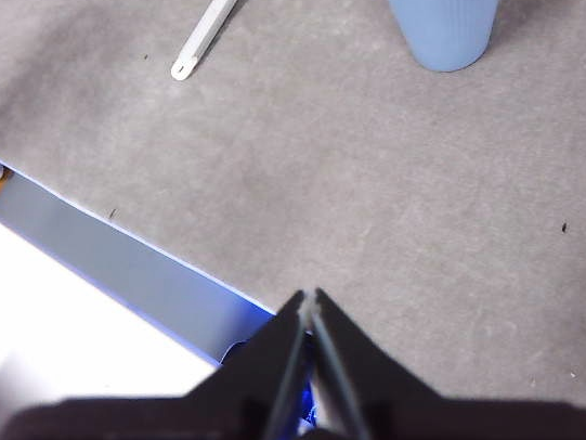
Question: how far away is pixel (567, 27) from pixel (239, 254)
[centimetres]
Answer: Looks like 28 centimetres.

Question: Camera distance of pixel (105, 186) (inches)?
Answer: 17 inches.

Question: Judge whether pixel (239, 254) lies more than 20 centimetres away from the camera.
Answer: Yes

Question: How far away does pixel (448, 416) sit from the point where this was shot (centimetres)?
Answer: 6 centimetres or so.

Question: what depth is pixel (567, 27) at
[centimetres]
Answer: I'd say 33 centimetres.

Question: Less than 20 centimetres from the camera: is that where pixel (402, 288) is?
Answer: No

